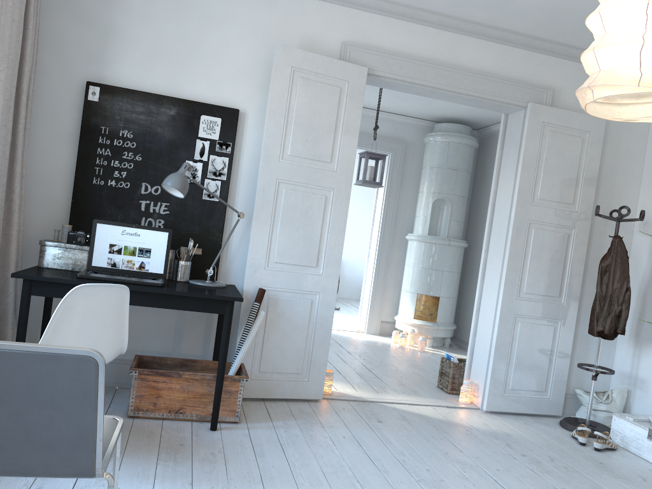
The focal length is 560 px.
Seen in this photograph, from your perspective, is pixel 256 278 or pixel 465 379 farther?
pixel 465 379

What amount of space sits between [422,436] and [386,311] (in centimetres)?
383

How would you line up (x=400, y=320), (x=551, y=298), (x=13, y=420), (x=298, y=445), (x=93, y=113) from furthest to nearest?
(x=400, y=320) > (x=551, y=298) > (x=93, y=113) > (x=298, y=445) > (x=13, y=420)

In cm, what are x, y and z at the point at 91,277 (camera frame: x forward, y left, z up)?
(297, 123, -12)

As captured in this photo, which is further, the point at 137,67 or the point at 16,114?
the point at 137,67

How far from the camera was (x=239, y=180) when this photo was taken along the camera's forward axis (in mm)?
3808

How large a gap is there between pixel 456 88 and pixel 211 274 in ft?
7.22

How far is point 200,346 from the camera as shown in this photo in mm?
3815

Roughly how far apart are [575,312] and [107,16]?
12.9 ft

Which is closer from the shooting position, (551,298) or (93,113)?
(93,113)

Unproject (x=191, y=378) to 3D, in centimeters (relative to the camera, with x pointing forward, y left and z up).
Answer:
(322, 77, -70)

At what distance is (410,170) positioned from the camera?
730cm

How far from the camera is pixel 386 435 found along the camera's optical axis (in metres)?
3.46

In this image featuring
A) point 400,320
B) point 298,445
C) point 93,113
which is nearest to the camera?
point 298,445

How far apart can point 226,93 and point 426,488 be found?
2691 mm

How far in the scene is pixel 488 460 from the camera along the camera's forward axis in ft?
10.7

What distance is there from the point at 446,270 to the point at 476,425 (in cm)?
308

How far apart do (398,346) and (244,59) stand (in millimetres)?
3932

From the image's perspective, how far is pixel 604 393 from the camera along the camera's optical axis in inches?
174

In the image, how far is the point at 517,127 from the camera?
433 centimetres

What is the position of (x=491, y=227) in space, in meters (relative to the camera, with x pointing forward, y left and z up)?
(4.57, -1.34, 0.22)

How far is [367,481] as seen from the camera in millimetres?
2748

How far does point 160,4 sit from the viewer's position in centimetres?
362
